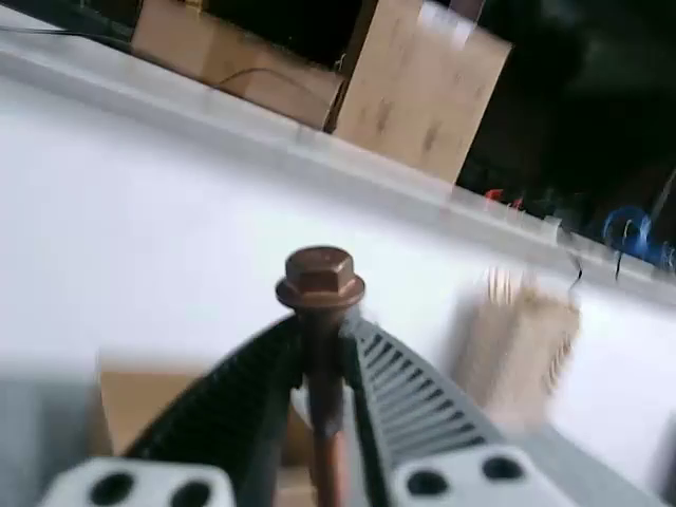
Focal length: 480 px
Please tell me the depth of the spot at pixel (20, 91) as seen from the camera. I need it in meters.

Its depth is about 0.372 m.

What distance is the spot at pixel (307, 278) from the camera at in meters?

The depth is 0.113 m.

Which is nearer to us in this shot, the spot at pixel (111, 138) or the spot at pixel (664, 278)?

The closer one is the spot at pixel (111, 138).

